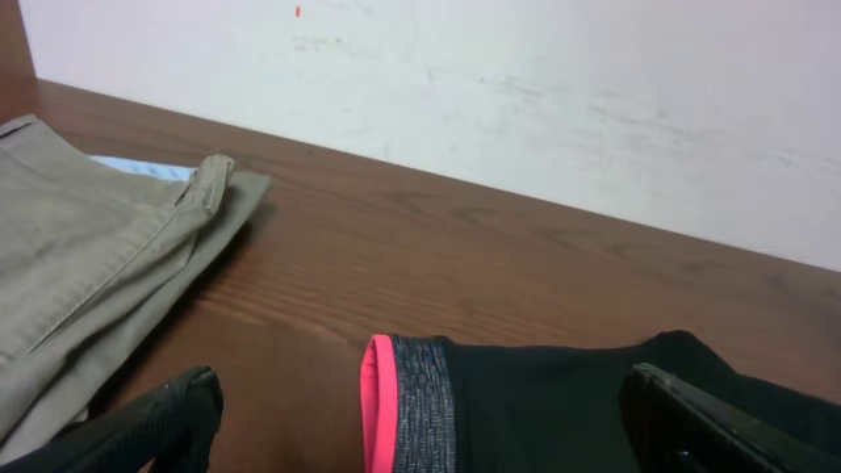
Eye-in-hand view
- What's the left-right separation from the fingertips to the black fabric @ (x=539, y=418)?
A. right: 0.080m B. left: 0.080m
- A
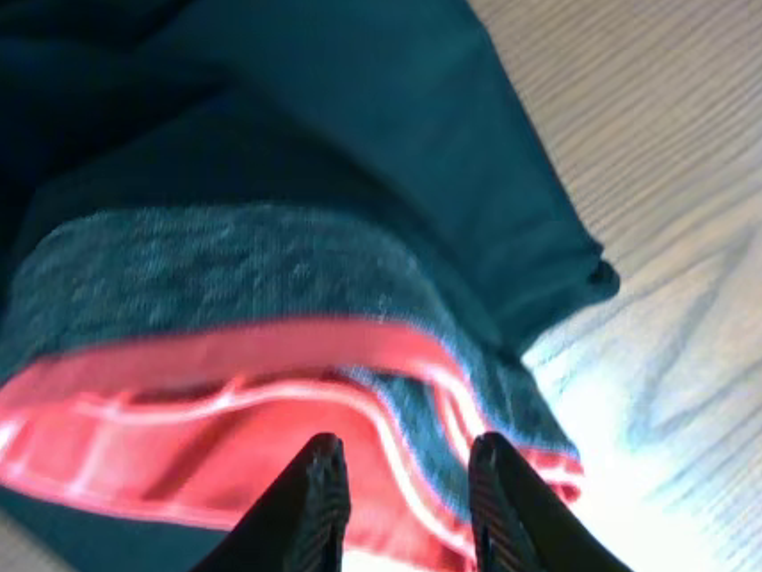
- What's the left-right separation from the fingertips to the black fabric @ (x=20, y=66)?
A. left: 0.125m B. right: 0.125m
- A
